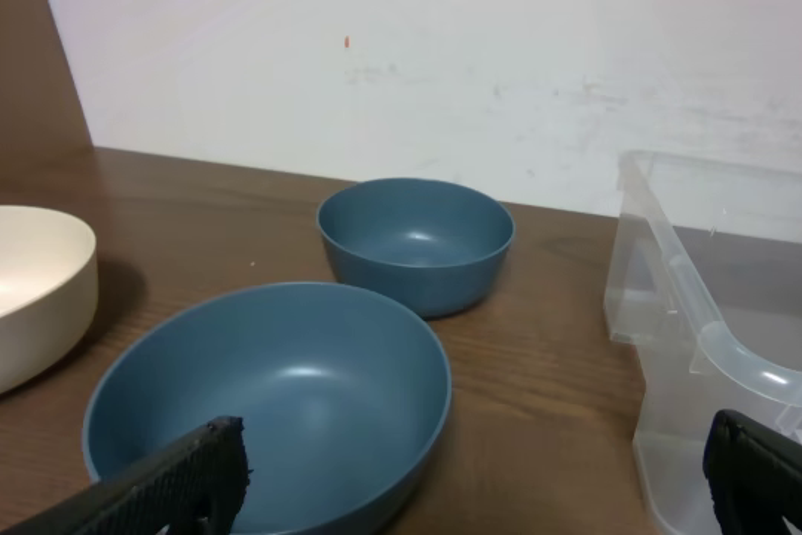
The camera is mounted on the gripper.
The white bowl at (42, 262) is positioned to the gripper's left.
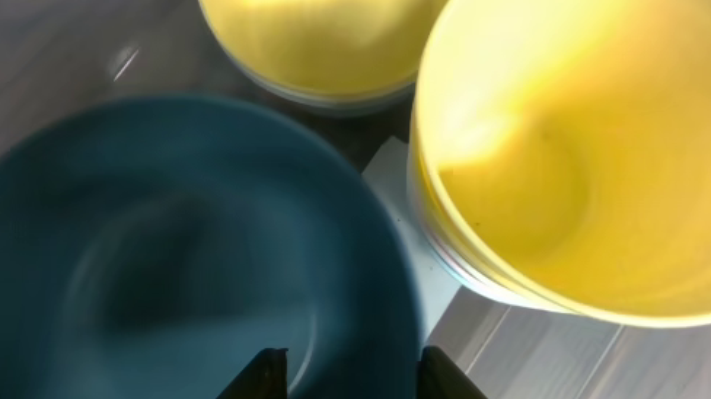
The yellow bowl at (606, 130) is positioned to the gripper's right.
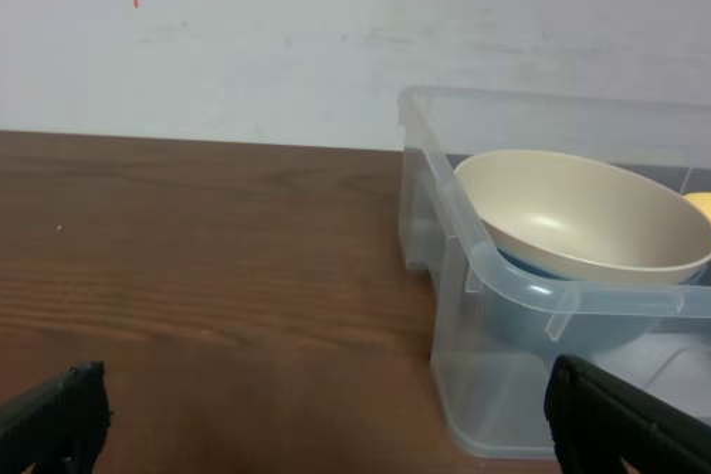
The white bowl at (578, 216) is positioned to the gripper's right.
